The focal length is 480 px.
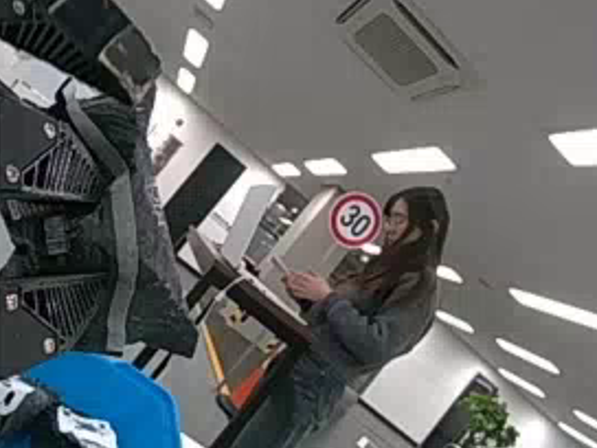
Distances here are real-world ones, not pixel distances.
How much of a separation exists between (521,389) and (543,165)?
526.9 centimetres

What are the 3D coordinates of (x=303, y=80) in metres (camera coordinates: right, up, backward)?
(0.039, 1.335, -4.476)

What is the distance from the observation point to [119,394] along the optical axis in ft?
1.612

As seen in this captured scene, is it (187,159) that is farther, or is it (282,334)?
(187,159)

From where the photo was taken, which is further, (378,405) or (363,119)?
(378,405)

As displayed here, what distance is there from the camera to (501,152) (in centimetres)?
348.6

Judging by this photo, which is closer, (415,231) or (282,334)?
(282,334)

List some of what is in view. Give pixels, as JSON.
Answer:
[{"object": "black packet", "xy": [156, 264]}]

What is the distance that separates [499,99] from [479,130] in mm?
408

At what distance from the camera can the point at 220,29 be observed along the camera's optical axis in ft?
15.130

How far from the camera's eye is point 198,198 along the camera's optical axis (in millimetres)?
7177

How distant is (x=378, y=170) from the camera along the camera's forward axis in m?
5.137

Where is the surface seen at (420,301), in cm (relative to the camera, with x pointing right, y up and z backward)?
(38.2, -24.8, -154.7)

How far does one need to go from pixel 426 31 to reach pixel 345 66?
1005 mm

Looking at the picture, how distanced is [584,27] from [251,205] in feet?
6.050

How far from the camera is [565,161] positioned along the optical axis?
3134mm

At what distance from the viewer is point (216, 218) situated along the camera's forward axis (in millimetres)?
7290

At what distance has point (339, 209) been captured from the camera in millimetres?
3961
